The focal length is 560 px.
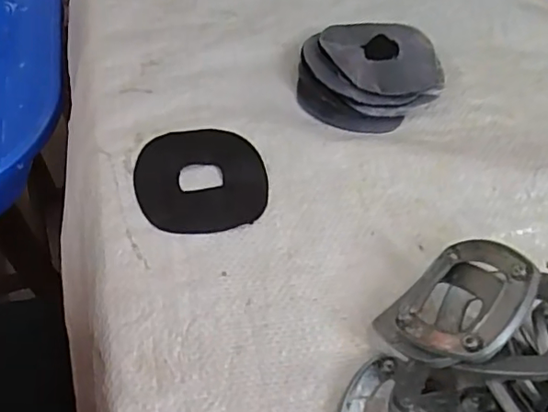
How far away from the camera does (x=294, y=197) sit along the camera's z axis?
0.352 meters

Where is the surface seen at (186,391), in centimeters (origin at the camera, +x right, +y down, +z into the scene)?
(-4.4, 9.1, 27.6)

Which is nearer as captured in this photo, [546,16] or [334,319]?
[334,319]

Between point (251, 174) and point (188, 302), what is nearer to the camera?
point (188, 302)

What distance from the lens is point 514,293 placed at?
266mm

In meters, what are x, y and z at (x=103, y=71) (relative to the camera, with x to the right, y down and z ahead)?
(-0.125, -0.099, 0.393)

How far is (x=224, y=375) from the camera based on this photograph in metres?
0.284

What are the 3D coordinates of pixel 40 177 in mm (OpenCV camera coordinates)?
(-480, -57, 1097)

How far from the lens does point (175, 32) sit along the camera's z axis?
16.65 inches

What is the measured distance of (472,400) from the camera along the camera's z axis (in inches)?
10.82

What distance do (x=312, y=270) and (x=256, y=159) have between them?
0.272ft

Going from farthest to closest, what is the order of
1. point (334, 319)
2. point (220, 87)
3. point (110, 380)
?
point (220, 87)
point (334, 319)
point (110, 380)

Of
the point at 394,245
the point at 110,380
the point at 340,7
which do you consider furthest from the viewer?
the point at 340,7

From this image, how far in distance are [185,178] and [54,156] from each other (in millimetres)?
833

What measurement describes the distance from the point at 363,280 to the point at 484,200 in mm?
96

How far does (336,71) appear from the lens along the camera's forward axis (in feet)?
1.258

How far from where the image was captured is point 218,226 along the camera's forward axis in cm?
32.8

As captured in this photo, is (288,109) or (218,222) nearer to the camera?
(218,222)

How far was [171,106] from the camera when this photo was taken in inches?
14.82

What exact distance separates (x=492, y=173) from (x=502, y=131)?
0.172 ft

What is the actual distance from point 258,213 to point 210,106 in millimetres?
91

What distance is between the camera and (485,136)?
399mm

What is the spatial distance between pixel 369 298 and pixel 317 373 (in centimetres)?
5.4
